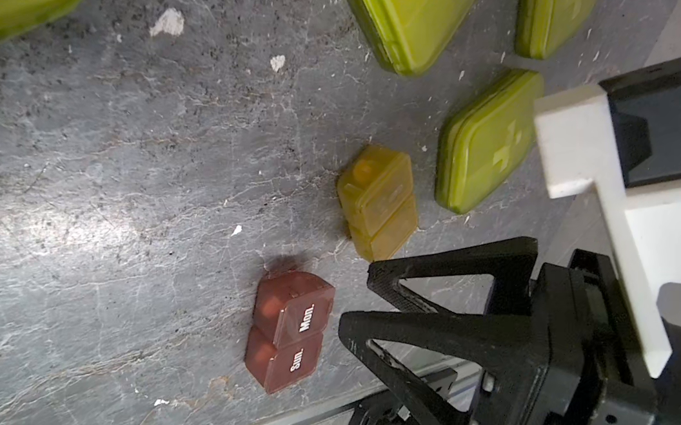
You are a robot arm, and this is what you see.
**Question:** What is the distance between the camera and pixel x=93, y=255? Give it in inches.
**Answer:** approx. 5.6 in

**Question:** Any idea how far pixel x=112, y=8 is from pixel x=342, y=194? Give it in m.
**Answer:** approx. 0.142 m

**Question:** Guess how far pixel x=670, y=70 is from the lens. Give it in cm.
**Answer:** approx. 15.6 cm

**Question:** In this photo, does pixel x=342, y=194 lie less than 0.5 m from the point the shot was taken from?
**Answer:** yes

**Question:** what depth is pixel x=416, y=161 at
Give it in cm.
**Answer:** approx. 29.5 cm

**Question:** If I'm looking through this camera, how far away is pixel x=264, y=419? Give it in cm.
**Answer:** approx. 27.7 cm

